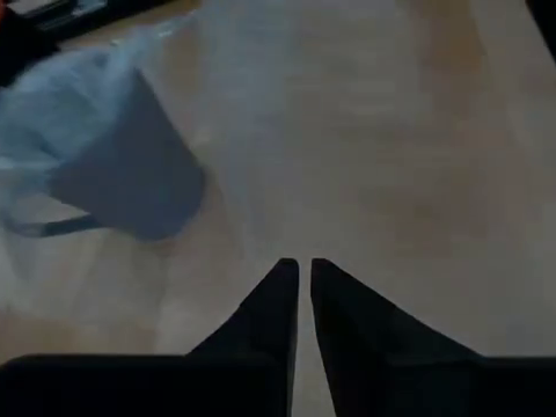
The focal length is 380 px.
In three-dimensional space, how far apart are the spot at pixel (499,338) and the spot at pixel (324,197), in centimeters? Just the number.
11.8

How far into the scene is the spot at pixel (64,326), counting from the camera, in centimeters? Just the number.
25.6

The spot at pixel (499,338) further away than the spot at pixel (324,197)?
No.

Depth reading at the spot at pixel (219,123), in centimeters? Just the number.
30.3

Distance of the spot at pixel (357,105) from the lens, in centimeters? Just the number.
26.4

